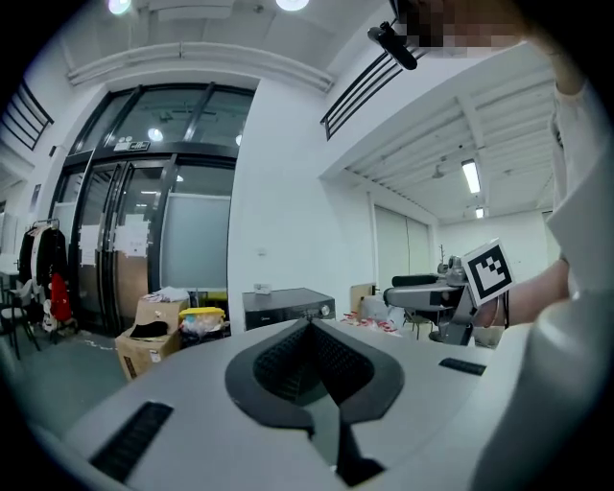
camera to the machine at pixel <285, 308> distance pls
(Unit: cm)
About 80.6 cm.
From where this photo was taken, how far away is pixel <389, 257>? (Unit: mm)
About 3020 mm.
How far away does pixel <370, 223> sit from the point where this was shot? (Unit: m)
About 2.587 m.
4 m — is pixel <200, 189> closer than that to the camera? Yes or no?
Yes.
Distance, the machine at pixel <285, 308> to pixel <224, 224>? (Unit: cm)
About 155.4 cm.
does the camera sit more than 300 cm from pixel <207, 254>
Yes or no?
No.
